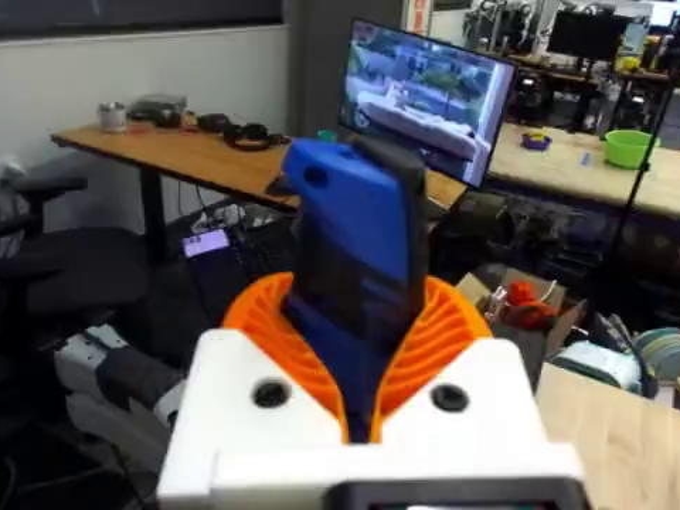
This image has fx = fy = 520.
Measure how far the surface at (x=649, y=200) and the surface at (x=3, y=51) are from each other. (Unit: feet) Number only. 8.3
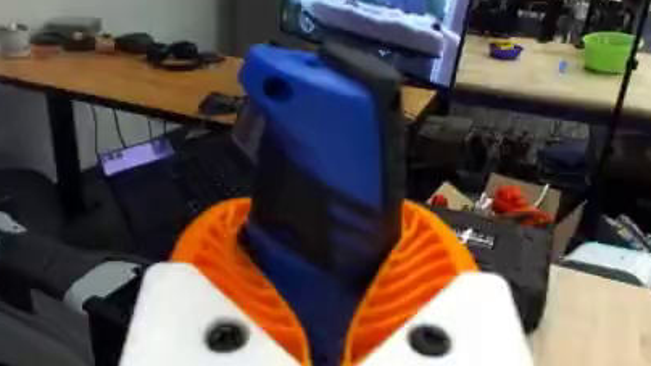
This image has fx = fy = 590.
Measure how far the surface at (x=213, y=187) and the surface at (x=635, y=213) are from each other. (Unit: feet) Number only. 5.5
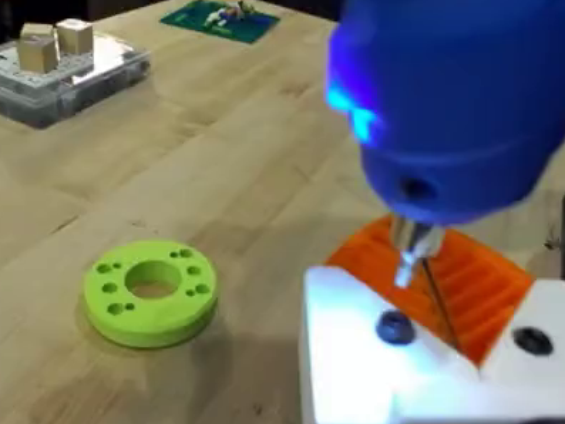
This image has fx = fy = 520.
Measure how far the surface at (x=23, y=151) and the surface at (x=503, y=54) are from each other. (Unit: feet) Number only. 1.6
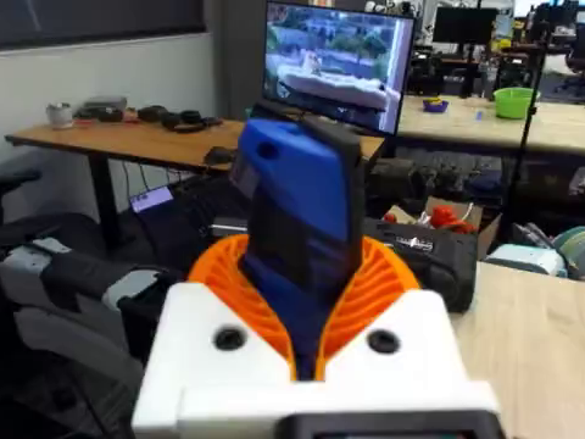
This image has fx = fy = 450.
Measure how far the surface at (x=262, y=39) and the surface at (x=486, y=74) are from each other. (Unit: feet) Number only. 9.7
